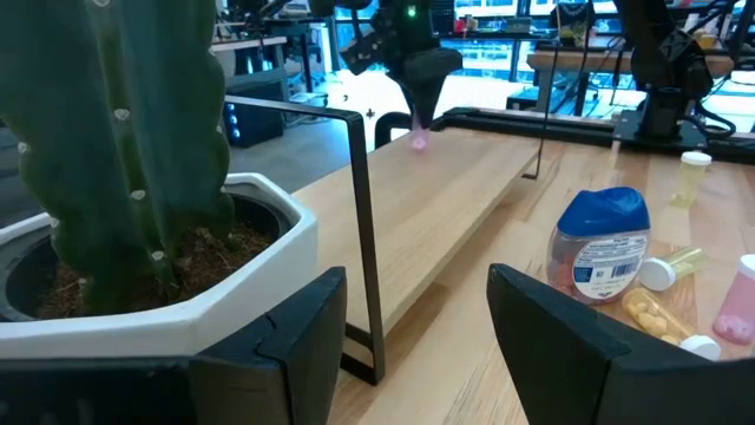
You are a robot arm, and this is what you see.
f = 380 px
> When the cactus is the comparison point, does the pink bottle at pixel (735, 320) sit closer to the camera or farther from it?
Farther.
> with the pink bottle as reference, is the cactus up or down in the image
Up.
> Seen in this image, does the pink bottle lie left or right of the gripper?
Right.
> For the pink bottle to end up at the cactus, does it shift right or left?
Left.
